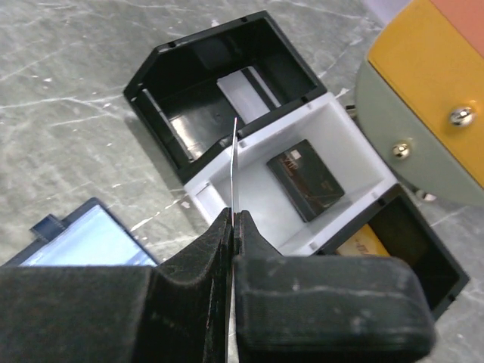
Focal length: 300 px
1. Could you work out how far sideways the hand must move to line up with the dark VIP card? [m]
Right by 0.076 m.
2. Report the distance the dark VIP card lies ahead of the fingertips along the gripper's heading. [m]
About 0.145 m.
